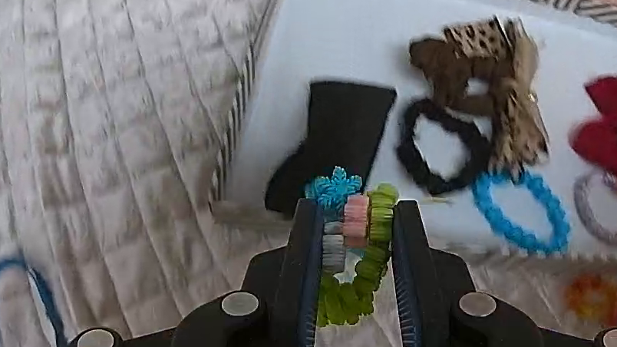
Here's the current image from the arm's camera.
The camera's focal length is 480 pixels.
Input: Which way should I slide the crop box to centre the black scrunchie, right or left? Format: JSON
Output: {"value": "right"}
Input: Would lifting the black scrunchie straight up in the picture leave it on the left side of the image? Format: JSON
Output: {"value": "no"}
